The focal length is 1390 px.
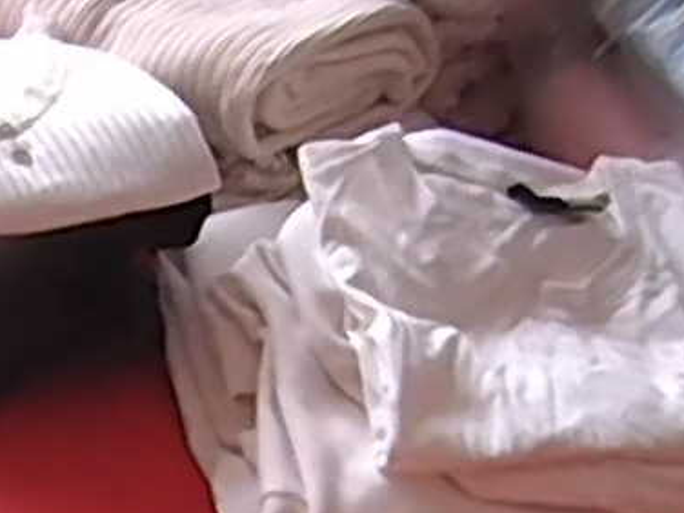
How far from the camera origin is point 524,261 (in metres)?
0.783

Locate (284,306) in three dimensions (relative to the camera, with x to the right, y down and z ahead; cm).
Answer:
(-3.1, 2.7, 75.7)

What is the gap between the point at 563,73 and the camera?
0.975 meters

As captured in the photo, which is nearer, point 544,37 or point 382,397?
point 382,397

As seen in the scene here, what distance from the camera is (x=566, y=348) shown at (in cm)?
75.9

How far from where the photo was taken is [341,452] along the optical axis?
71.2cm

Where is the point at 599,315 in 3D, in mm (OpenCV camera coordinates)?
(134, 32, 788)

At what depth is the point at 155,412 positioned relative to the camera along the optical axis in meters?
0.778

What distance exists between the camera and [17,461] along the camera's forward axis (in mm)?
728

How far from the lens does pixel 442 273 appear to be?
773mm

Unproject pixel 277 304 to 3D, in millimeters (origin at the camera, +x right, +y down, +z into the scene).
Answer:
(-35, 26, 760)

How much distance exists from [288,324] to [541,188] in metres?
0.182

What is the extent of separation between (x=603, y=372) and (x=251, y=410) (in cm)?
17.8

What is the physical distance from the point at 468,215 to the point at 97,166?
20.4cm

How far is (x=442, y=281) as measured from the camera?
77.3 centimetres

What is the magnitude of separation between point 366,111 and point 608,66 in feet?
0.508

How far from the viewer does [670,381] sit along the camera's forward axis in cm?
76.2

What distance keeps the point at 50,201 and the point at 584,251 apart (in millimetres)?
300

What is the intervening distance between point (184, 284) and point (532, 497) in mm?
230
